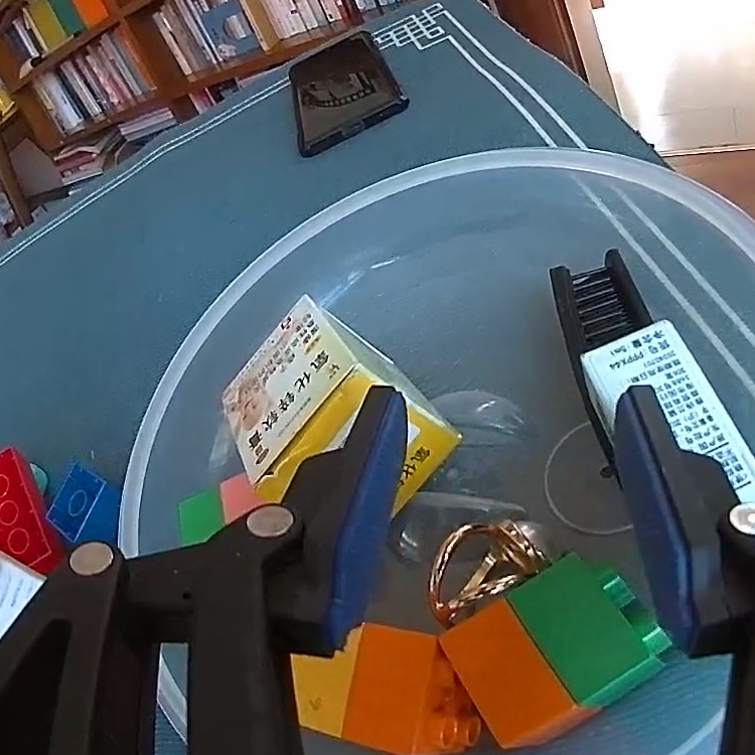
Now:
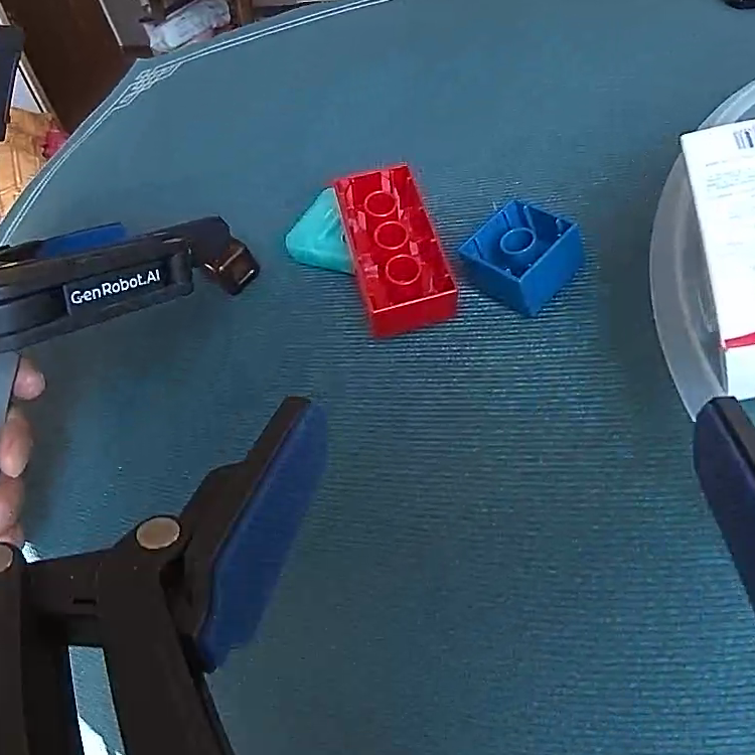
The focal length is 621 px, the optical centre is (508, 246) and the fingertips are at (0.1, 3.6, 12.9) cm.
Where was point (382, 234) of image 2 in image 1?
[2, 514]
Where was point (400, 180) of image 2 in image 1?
[8, 462]
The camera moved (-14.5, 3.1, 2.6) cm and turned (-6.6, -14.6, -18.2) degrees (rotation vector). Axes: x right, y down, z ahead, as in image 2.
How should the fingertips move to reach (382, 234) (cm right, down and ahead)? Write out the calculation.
In image 1: (2, 514)
Lens distortion: too large to triangulate
Depth ≈ 22.4 cm
Right of the camera = (x − centre x) × depth ÷ focal length = (382 − 508) × 22.4 ÷ 621 = -4.5 cm
Down from the camera = (y − centre y) × depth ÷ focal length = (234 − 246) × 22.4 ÷ 621 = -0.4 cm
From the fingertips = (right, down, depth) − fingertips = (-4.5, -0.4, 22.4) − (0.1, 3.6, 12.9) = (-4.6, -4.0, 9.5) cm
Between the fingers? no
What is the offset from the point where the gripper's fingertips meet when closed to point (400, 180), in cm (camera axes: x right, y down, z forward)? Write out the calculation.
In image 1: (8, 462)
Lens distortion: too large to triangulate
Depth ≈ 24.0 cm
Right of the camera = (x − centre x) × depth ÷ focal length = (400 − 508) × 24.0 ÷ 621 = -4.2 cm
Down from the camera = (y − centre y) × depth ÷ focal length = (180 − 246) × 24.0 ÷ 621 = -2.6 cm
From the fingertips = (right, down, depth) − fingertips = (-4.2, -2.6, 24.0) − (0.1, 3.6, 12.9) = (-4.3, -6.2, 11.1) cm
Between the fingers? no
